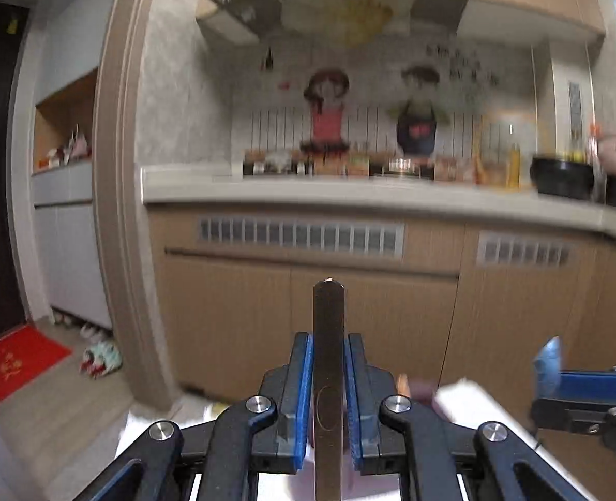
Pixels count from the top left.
### What's the distance from my viewpoint to the counter at x=358, y=197?
(A) 743 mm
(B) 365 mm
A

### Estimate the camera's range to the metal spoon at x=328, y=405.
(A) 286 mm
(B) 111 mm
(C) 179 mm
B

### What's the spatial distance between the point at x=468, y=69 and the point at x=242, y=191?
(A) 2007 mm
(B) 1074 mm
(C) 575 mm
B

### For this photo, is the point at x=146, y=35 or the point at x=263, y=4 closer to the camera?
(A) the point at x=146, y=35
(B) the point at x=263, y=4
A

### please estimate depth for the point at x=468, y=69
(A) 627 mm
(B) 1823 mm
(C) 1069 mm
(D) 3108 mm
C

### What's the z-distance of the point at x=556, y=31 from the camera?
(A) 389 mm
(B) 726 mm
B

### Could you tell me how far apart the counter at x=358, y=197 and the metal spoon at x=328, y=405 really are?
(A) 667 mm
(B) 1323 mm
(C) 336 mm
A

### I want to know how far the point at x=111, y=56 is from the camera.
(A) 1085 mm
(B) 740 mm
(C) 2330 mm
(D) 1590 mm
B

